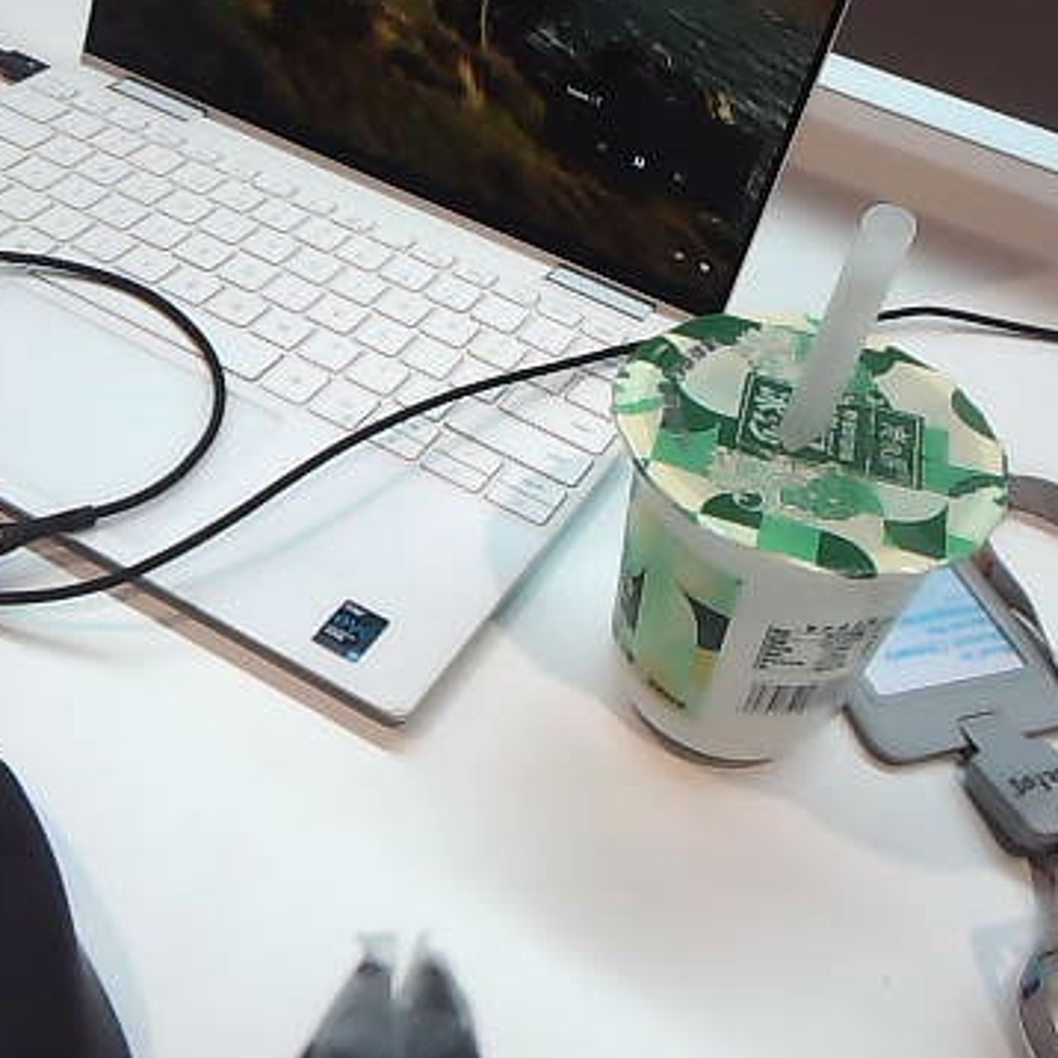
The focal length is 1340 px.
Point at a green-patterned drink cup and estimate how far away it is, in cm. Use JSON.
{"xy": [772, 560], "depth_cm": 28.0}
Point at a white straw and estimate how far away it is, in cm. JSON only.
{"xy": [885, 240], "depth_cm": 26.2}
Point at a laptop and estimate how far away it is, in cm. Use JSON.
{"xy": [435, 93], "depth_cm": 51.1}
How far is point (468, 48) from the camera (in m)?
0.502
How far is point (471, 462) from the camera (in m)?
0.416
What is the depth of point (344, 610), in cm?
36.6
